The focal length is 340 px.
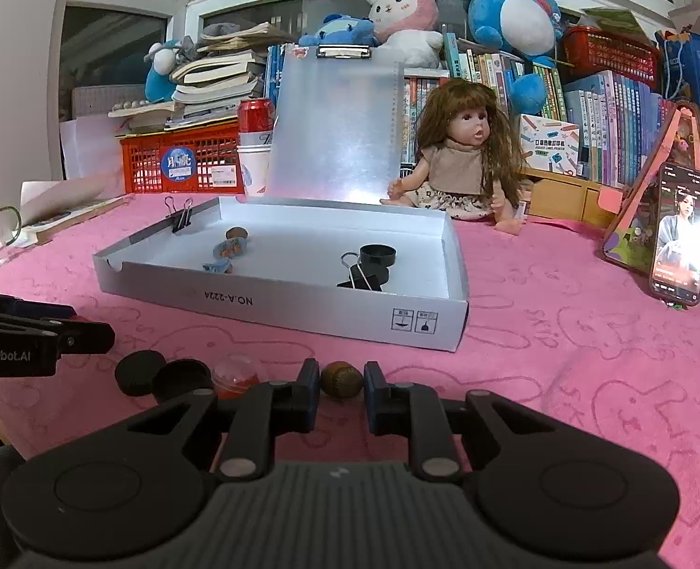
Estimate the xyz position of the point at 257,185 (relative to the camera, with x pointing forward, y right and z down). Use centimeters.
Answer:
(58.8, -16.5, -17.7)

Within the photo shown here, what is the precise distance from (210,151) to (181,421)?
0.696 meters

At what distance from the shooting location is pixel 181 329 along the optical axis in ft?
0.715

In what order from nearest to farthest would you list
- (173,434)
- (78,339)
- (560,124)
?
(173,434) < (78,339) < (560,124)

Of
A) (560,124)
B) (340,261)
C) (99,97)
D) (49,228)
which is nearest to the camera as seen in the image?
(340,261)

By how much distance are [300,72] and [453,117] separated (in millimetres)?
298

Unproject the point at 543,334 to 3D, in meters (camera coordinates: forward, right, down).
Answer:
(0.230, 0.146, 0.038)

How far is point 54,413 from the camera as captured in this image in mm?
132

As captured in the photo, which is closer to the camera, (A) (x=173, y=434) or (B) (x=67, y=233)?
(A) (x=173, y=434)

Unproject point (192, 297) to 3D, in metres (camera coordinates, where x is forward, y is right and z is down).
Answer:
(0.231, -0.113, 0.009)

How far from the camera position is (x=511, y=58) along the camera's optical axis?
1.684 feet

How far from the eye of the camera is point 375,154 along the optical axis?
55.3 centimetres

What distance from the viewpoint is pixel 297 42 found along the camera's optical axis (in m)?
0.581

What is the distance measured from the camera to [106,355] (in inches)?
7.23

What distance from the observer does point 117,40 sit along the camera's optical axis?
1.889ft

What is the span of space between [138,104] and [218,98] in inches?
9.41

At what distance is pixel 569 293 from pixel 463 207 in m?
0.270

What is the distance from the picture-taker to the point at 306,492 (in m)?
0.050

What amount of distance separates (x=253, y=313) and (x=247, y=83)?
21.20 inches

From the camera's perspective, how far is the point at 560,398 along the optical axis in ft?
0.556

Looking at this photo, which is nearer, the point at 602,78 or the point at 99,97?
the point at 602,78

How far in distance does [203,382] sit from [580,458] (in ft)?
0.550

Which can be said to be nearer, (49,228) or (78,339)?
(78,339)
